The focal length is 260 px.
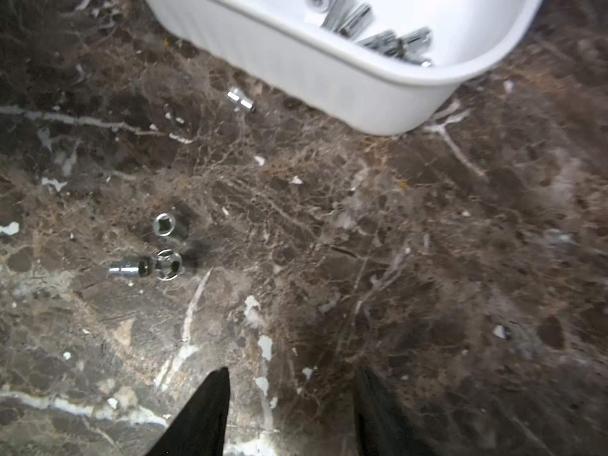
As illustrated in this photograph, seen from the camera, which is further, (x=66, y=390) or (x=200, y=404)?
(x=66, y=390)

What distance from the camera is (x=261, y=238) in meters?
0.162

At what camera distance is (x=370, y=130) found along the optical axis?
0.545ft

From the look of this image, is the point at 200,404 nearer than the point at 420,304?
Yes

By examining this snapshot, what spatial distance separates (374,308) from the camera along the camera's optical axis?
0.511ft

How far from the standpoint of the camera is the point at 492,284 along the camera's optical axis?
0.161 meters

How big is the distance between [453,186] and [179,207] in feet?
0.588

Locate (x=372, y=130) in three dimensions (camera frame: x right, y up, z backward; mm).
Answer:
(42, 57, -166)

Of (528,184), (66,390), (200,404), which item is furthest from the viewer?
(528,184)

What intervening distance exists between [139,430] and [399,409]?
0.481 ft

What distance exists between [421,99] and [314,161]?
0.069 meters

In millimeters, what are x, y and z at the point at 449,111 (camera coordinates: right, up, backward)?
(100, 75, -185)

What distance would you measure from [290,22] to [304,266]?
117mm

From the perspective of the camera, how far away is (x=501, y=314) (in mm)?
157

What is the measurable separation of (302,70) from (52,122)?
0.185 metres

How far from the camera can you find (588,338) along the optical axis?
6.10 inches

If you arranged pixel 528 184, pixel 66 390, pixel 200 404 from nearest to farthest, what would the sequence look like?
pixel 200 404 → pixel 66 390 → pixel 528 184

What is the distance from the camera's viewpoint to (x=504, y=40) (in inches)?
4.58

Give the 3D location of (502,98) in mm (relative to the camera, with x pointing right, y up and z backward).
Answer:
(137, 84, -189)

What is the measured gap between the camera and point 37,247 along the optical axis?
15.6 centimetres

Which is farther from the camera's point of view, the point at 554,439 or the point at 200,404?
the point at 554,439

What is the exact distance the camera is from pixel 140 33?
19.4 centimetres

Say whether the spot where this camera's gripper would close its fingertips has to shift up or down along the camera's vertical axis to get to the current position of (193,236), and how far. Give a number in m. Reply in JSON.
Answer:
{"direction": "up", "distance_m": 0.047}

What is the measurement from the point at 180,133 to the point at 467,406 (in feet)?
0.777

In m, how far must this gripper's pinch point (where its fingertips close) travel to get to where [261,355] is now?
0.059

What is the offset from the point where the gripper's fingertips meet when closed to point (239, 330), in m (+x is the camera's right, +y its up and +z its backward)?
(-0.033, -0.004, -0.056)

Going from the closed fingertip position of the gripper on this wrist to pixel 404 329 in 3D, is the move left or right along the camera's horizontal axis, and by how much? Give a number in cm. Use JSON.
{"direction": "right", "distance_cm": 6.4}
